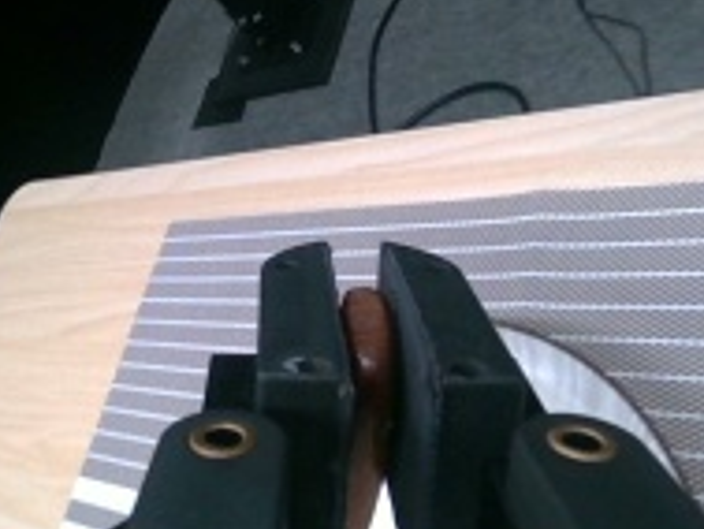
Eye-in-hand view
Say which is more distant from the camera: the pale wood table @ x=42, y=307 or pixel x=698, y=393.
The pale wood table @ x=42, y=307 is deeper.

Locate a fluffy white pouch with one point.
This photo doesn't show any fluffy white pouch.

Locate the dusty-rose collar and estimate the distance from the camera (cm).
I can't tell, because I don't see any dusty-rose collar.

